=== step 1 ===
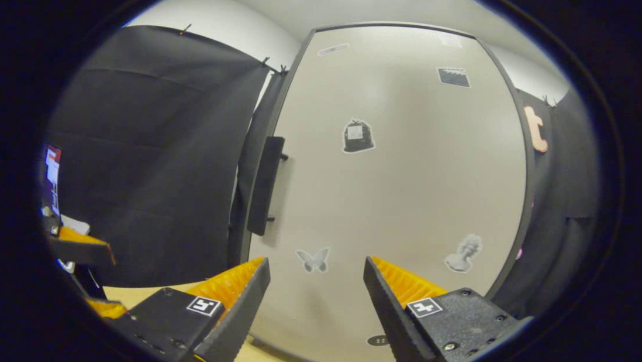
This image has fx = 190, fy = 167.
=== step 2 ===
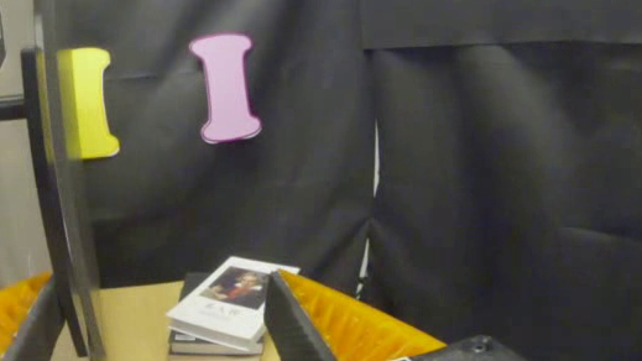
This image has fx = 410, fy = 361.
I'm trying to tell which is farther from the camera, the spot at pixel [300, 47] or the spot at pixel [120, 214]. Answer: the spot at pixel [300, 47]
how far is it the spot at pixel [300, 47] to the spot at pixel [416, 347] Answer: about 95.9 cm
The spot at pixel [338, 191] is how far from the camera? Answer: about 106.7 cm
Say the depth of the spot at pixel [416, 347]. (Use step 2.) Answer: about 10.8 cm
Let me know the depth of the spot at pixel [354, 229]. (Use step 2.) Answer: about 113.2 cm
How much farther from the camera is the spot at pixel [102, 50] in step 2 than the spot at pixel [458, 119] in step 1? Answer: 51.0 cm
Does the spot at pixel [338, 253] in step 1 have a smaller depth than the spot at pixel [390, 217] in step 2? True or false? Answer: true
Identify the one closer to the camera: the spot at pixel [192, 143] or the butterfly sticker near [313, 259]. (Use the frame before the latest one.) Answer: the butterfly sticker near [313, 259]
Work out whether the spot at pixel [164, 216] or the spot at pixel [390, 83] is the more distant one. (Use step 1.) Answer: the spot at pixel [164, 216]
